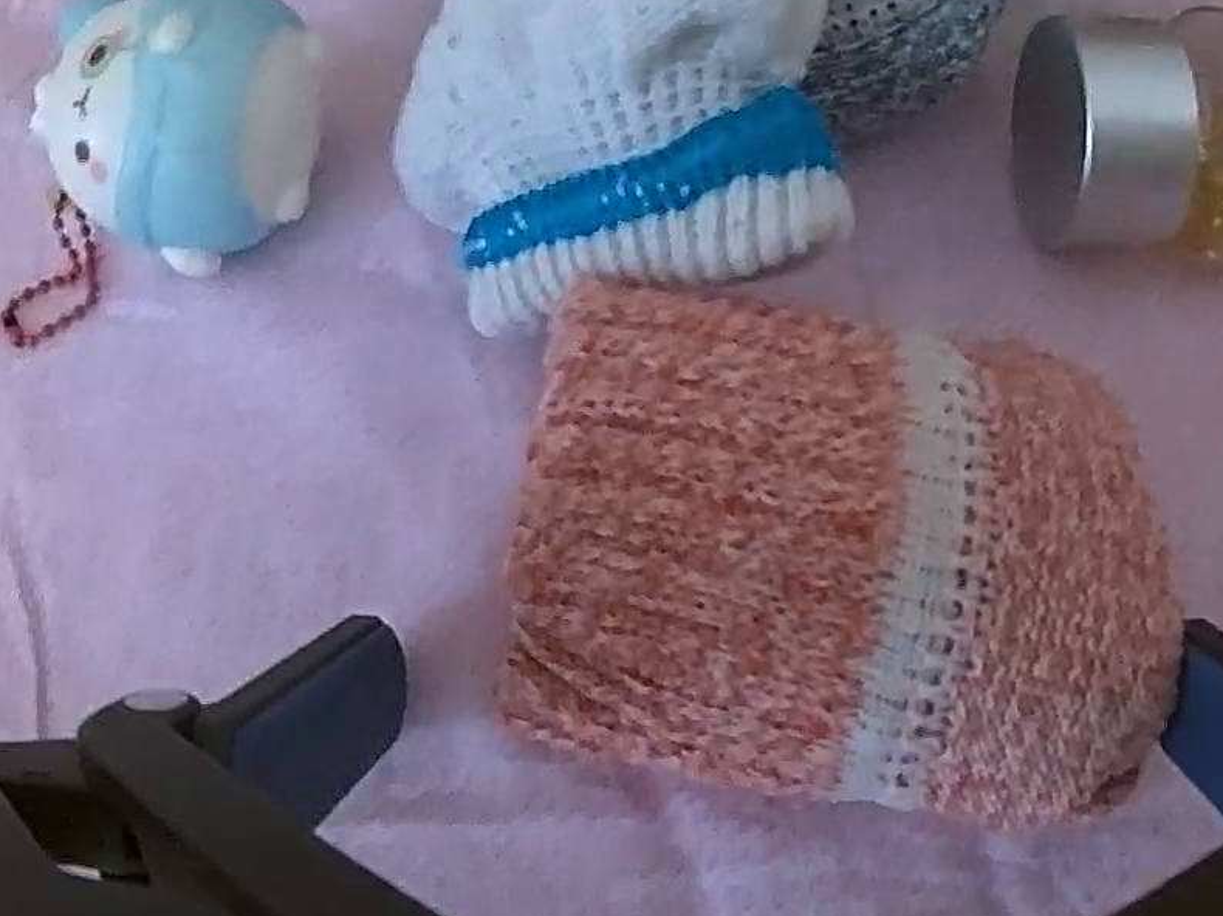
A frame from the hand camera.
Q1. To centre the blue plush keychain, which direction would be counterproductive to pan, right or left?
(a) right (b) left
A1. (a)

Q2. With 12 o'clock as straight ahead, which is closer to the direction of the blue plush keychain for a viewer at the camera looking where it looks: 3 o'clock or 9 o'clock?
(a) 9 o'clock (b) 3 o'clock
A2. (a)

